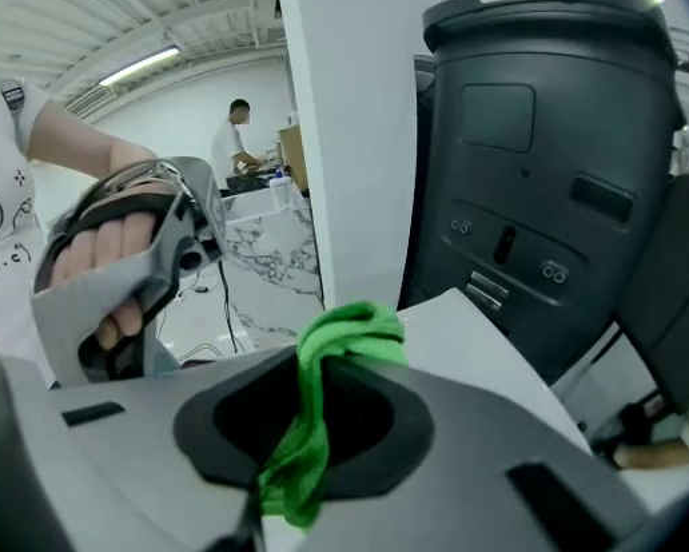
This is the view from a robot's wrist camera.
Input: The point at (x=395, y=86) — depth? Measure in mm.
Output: 318 mm
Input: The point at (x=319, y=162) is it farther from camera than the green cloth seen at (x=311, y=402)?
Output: yes
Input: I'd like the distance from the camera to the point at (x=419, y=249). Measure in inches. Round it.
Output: 24 in
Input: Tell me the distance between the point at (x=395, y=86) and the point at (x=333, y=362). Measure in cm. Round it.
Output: 50 cm
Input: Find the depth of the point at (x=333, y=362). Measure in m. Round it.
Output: 0.09 m
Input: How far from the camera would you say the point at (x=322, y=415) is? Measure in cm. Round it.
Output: 10 cm
